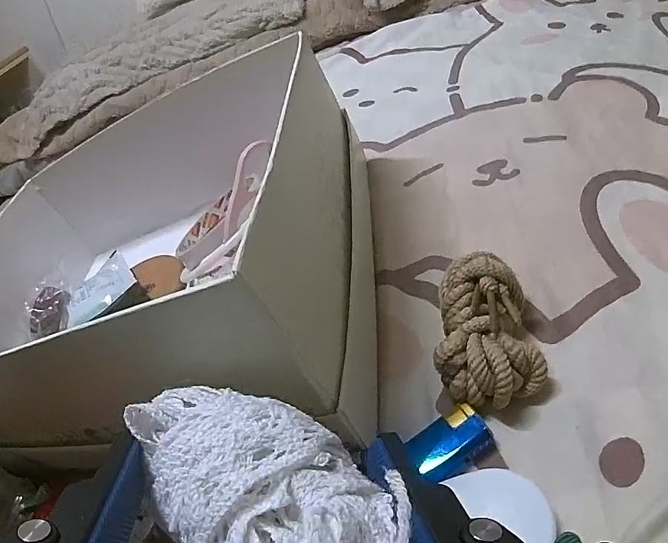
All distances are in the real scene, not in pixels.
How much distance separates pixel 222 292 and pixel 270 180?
0.159ft

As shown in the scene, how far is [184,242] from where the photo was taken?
357 mm

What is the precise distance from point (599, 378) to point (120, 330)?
0.19m

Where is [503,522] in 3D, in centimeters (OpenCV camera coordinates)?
(6.4, 8.5, 13.6)

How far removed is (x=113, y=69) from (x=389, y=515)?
0.92 metres

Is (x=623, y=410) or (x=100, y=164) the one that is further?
(x=100, y=164)

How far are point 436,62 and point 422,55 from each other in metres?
0.04

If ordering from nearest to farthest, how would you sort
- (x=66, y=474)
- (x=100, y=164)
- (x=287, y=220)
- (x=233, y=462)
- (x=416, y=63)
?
(x=233, y=462) < (x=287, y=220) < (x=66, y=474) < (x=100, y=164) < (x=416, y=63)

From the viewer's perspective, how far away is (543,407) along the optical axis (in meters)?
0.17

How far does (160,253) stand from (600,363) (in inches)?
13.85

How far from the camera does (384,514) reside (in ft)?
0.27

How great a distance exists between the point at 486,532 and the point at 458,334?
0.12 m

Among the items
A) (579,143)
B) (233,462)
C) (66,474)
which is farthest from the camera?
(579,143)

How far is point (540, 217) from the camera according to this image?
25.7 cm

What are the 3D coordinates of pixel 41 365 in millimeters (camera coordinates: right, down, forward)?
(-110, 34, 144)

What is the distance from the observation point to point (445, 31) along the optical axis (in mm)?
526

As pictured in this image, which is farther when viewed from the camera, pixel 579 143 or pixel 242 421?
pixel 579 143

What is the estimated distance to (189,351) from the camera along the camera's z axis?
133mm

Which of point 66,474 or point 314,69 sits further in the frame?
point 314,69

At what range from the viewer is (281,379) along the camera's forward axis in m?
0.14

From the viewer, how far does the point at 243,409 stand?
4.07 inches

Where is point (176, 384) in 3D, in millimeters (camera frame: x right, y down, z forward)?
(-54, 38, 146)

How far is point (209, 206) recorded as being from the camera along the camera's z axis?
407 mm
